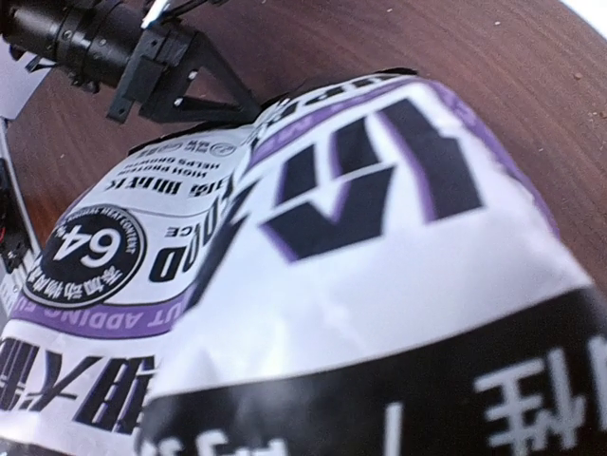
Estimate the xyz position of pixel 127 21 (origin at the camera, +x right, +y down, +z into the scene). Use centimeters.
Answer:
(-11.5, -12.9, 15.3)

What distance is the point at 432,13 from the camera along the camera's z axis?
0.895 ft

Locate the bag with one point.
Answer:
(332, 237)

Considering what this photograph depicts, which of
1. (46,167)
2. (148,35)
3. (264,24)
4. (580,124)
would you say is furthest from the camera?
(46,167)

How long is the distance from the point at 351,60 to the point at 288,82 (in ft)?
0.208

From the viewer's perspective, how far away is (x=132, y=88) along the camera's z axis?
0.159 m

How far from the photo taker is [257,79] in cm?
29.0

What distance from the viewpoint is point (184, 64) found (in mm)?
177

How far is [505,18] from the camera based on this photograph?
0.259 metres

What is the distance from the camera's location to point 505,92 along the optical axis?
24.8 cm

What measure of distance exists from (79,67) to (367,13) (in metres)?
0.275

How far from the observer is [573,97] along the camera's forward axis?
235 millimetres

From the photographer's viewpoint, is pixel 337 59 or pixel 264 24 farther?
pixel 264 24

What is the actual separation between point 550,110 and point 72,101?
0.576 metres

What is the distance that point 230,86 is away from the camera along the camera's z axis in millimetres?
207

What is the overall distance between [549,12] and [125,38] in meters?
0.441

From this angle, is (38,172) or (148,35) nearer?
(148,35)

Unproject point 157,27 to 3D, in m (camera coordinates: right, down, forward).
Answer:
(-0.086, -0.113, 0.146)
